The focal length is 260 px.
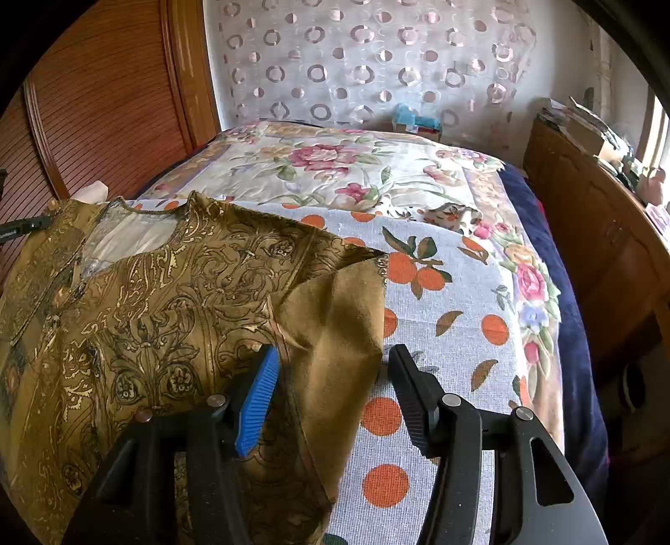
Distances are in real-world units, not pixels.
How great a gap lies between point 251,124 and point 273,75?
0.778 meters

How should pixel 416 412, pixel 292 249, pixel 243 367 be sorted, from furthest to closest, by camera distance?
pixel 292 249 > pixel 243 367 > pixel 416 412

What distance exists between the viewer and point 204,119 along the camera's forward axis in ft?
4.797

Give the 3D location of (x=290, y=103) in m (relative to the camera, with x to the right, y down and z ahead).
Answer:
(-0.298, -1.275, 1.468)

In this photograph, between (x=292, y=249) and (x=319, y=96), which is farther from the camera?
(x=319, y=96)

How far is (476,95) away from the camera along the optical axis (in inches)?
43.85

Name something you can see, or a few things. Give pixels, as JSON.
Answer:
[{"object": "orange-printed cloth", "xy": [440, 336]}]

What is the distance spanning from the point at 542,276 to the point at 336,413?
1.741 ft

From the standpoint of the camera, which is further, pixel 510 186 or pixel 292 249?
pixel 510 186

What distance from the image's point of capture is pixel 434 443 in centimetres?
6.3

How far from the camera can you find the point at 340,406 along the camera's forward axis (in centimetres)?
10.6

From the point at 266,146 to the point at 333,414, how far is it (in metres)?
0.963

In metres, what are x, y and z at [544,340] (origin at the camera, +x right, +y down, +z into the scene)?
(0.352, 0.089, 0.321)

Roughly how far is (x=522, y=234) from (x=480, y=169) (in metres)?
0.362

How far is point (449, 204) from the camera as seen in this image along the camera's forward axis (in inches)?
20.86

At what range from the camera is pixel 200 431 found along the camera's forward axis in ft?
0.190

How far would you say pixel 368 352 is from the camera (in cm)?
12.1

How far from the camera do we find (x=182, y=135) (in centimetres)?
87.3
